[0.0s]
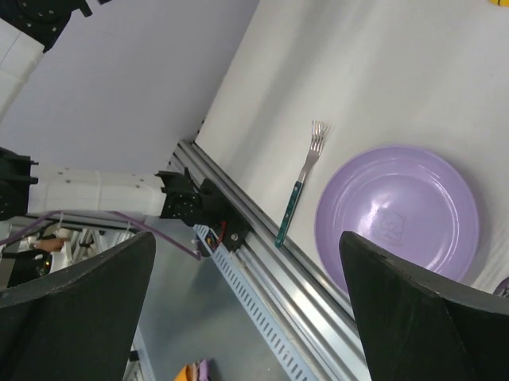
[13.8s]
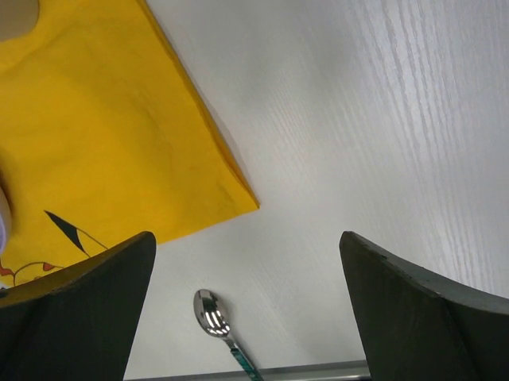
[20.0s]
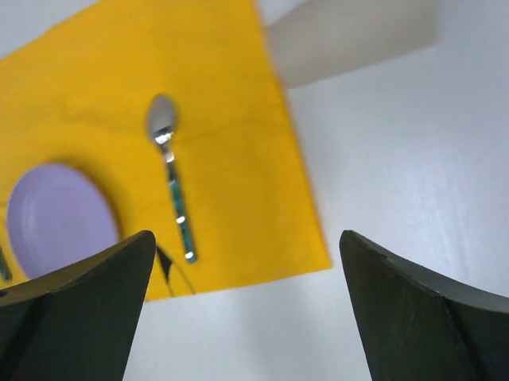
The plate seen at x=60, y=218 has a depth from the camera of 45 centimeters.
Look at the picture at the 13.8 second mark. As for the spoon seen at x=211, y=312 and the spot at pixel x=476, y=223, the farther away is the spoon seen at x=211, y=312.
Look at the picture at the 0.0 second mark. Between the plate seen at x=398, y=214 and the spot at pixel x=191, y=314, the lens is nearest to the plate seen at x=398, y=214.
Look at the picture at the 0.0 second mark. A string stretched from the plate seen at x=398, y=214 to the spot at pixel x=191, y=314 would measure 49 centimeters.
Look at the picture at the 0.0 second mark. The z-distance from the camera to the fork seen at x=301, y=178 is 51 centimeters.
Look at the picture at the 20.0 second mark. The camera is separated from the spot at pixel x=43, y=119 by 43 centimeters.
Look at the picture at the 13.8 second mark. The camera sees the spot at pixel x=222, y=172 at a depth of 26 centimeters.
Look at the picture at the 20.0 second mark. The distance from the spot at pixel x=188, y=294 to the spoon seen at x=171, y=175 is 16 centimeters.
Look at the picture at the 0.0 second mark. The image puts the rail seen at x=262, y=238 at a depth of 55 centimeters.
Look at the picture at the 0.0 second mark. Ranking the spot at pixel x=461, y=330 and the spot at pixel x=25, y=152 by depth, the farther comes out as the spot at pixel x=25, y=152.
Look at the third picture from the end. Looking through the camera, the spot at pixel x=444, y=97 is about 37 centimeters away.
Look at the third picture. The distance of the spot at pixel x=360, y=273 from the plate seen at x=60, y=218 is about 46 centimeters.
